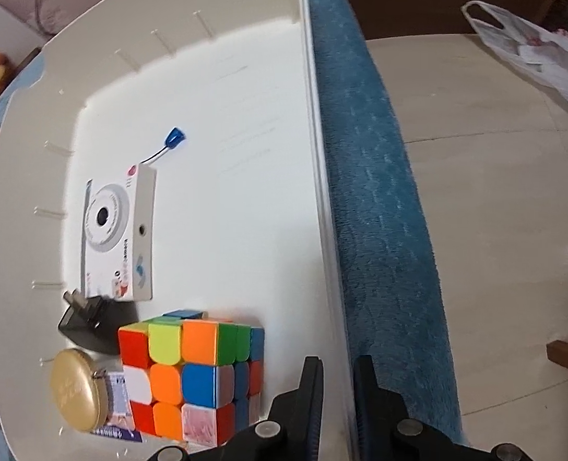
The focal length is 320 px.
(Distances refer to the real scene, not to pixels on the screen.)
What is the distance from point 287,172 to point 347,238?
53 mm

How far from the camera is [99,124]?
0.811 feet

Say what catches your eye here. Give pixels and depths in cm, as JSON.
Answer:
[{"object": "cube", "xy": [190, 379], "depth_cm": 12.2}]

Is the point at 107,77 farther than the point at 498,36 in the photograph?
No

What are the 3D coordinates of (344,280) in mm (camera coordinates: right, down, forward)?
(32, 26, 167)

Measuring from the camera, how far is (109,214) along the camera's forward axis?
0.634ft

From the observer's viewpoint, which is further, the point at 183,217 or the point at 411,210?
the point at 183,217

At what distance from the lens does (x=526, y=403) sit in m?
0.617

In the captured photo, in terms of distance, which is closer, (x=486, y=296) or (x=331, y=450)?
(x=331, y=450)

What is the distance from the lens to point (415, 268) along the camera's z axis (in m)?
0.160

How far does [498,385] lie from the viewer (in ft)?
2.156

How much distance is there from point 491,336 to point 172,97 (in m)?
0.874

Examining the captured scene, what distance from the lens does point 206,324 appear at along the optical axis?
0.127 meters

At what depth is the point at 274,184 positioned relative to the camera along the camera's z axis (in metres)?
0.189

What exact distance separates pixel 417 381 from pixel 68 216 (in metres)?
0.294

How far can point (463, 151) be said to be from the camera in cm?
80.4

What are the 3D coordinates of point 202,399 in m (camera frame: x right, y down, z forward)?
(-0.037, 0.068, 0.118)

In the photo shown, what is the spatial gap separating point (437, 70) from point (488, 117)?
225mm
